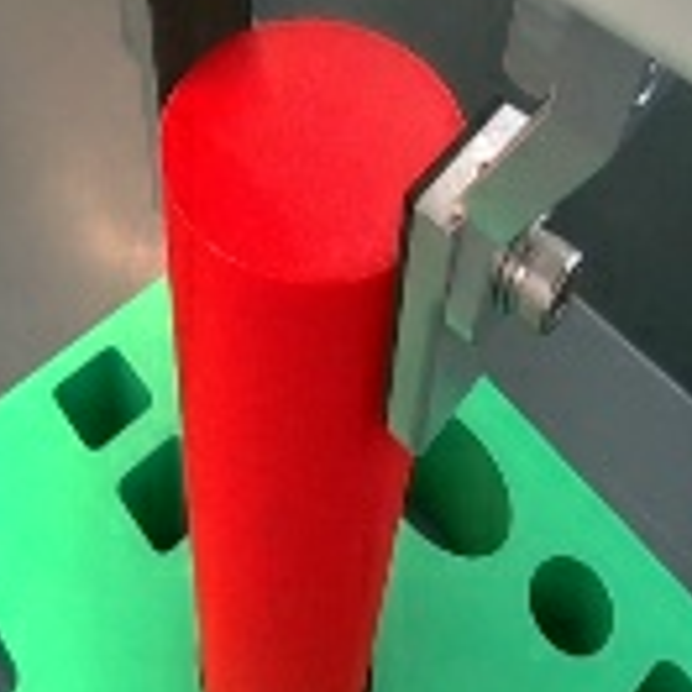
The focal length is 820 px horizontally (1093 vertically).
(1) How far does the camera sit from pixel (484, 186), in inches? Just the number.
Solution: 4.5
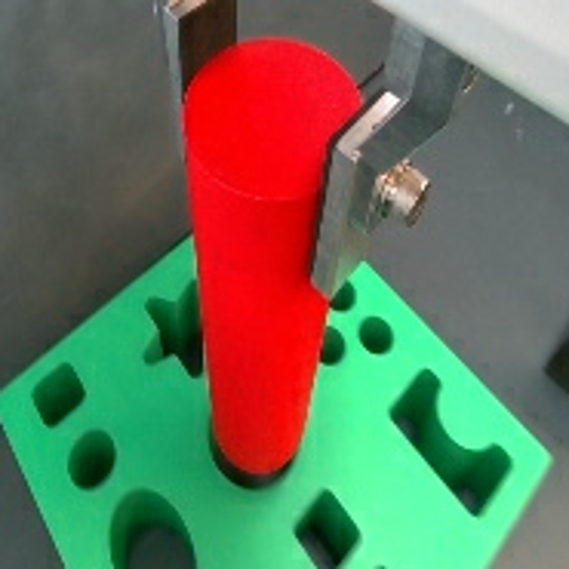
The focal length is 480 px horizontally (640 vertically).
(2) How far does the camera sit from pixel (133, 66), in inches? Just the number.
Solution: 14.0
